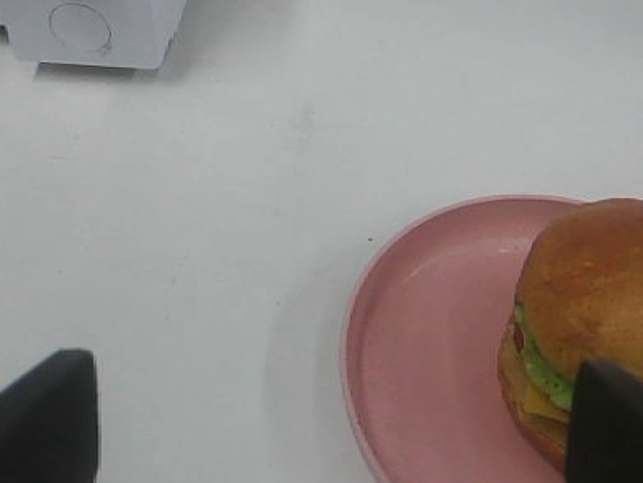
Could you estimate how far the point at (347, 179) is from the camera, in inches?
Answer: 19 in
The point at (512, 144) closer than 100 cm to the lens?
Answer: yes
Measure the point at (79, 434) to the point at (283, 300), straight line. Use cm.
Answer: 32 cm
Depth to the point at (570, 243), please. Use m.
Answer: 0.34 m
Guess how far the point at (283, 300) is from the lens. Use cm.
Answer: 43 cm
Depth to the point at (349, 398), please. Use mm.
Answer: 369 mm
